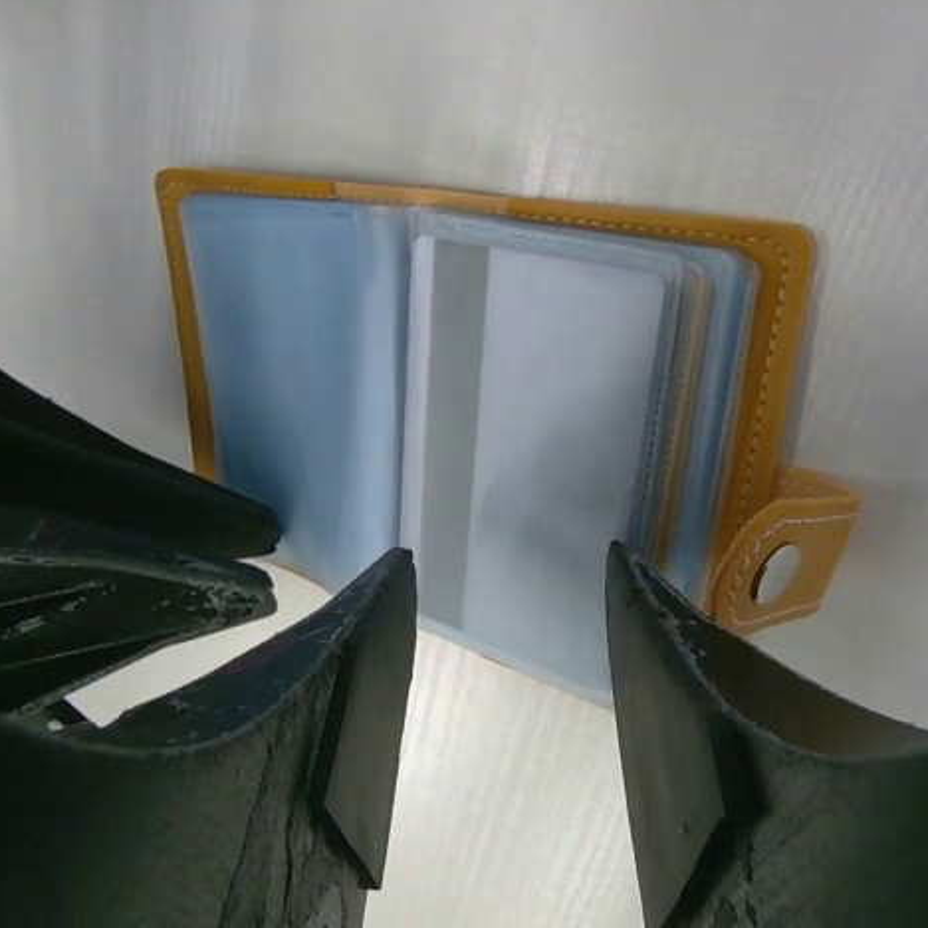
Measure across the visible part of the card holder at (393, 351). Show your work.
Physical size: about 9.6 cm
Edge pixels: (479, 646), (521, 200)
Size in pixels = sqrt((521 - 479)^2 + (646 - 200)^2) = 448 px
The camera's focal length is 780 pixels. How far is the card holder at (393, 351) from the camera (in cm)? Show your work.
Depth = focal length * physical size / size in pixels = 780 * 9.6 / 448 = 16.7 cm
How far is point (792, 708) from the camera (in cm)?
7.7
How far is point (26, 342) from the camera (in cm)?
25.6
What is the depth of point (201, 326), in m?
0.195
